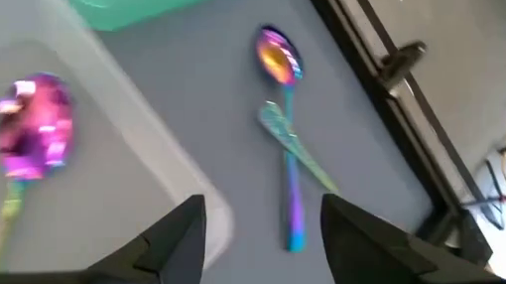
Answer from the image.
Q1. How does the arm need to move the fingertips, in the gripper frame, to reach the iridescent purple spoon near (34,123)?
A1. 5.1 in left, 0.4 in up and 3.7 in forward, relative to the hand.

